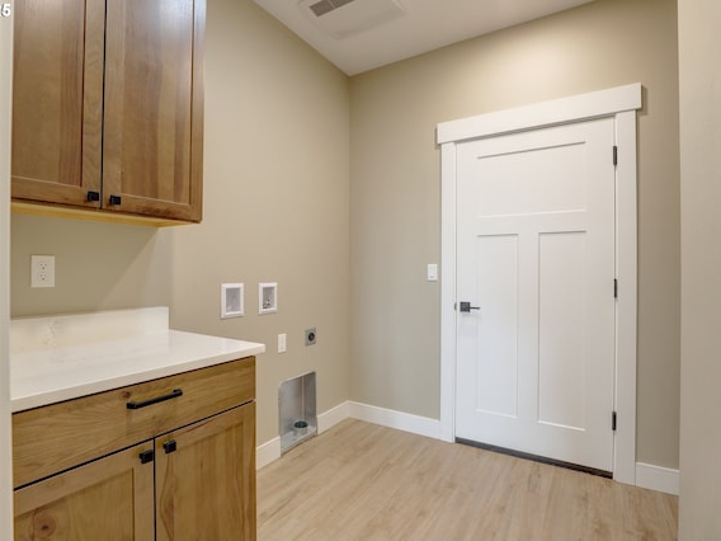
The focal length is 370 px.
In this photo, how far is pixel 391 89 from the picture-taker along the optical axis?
2.82 metres

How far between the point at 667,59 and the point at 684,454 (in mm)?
1951

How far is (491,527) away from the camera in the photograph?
1.71 m

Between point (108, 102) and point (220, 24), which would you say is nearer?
point (108, 102)

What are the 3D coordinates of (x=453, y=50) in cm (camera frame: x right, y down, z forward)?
(64, -152, 257)

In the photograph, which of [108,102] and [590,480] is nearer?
[108,102]

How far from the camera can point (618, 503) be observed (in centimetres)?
188

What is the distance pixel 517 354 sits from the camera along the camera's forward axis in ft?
7.75

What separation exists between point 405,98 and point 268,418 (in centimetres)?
239

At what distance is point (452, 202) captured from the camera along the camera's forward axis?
2.56m

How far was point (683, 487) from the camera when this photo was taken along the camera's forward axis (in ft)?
4.29

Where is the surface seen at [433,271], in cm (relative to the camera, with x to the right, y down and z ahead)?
(52, 1, 264)

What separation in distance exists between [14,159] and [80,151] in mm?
176

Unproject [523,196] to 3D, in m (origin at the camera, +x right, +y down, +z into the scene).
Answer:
(1.02, -0.46, 2.33)

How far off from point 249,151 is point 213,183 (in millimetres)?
330

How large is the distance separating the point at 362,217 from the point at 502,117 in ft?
3.93

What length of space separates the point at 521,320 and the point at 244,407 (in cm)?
174

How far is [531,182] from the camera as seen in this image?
2.31 metres

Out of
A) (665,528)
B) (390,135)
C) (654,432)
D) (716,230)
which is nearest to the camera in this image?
(716,230)

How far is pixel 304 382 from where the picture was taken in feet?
8.78

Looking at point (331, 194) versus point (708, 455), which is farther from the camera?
point (331, 194)

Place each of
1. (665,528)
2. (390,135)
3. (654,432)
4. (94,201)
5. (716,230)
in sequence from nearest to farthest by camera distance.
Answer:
(716,230)
(94,201)
(665,528)
(654,432)
(390,135)

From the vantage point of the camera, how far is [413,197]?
2.73 metres
